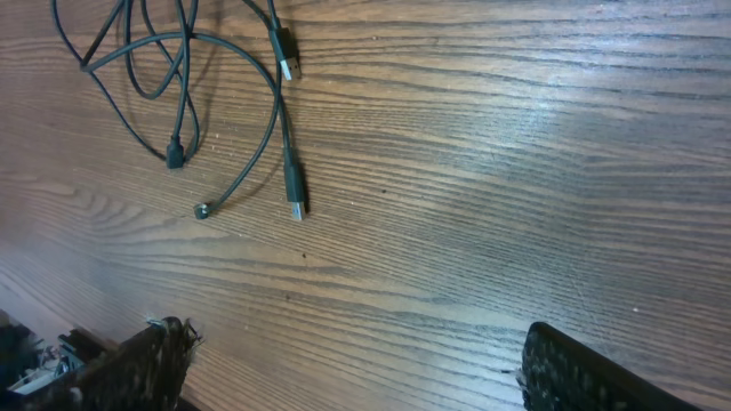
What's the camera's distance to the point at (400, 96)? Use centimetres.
20.9 centimetres
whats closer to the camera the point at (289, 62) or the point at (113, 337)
the point at (289, 62)
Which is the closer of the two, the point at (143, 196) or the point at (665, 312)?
the point at (665, 312)
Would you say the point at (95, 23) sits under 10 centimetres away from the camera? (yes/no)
no
